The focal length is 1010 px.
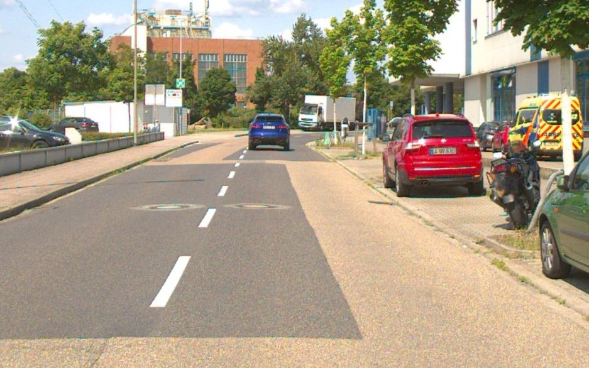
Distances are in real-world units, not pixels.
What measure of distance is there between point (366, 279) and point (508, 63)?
43.7 meters

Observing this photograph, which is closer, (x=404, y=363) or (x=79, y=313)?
(x=404, y=363)

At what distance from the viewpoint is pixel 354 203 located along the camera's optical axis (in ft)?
65.9

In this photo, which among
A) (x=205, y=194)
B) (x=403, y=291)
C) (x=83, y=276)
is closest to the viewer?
(x=403, y=291)

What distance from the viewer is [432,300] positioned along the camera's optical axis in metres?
9.07

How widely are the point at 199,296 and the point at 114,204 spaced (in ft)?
35.1

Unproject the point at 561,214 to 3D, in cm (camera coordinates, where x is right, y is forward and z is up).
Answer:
(262, 1004, -29)

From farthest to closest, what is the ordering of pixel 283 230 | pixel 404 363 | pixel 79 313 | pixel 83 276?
pixel 283 230 → pixel 83 276 → pixel 79 313 → pixel 404 363

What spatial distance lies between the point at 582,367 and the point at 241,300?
317cm

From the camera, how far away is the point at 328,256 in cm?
1178

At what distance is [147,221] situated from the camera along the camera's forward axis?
15754 millimetres

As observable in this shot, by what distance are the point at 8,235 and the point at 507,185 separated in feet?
23.1

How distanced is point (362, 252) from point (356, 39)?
27.7m

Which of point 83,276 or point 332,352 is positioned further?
point 83,276

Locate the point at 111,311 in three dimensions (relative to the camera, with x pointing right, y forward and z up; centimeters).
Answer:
(-148, 829, -98)

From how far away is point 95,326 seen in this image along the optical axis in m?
7.78

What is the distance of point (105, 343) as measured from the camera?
7095mm

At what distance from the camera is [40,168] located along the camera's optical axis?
95.4 ft

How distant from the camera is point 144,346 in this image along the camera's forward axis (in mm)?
7065

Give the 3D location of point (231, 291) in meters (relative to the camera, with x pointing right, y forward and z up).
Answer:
(-0.57, 9.19, -0.92)

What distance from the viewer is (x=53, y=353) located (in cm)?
679

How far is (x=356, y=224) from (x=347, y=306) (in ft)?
23.9

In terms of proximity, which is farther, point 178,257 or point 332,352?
point 178,257
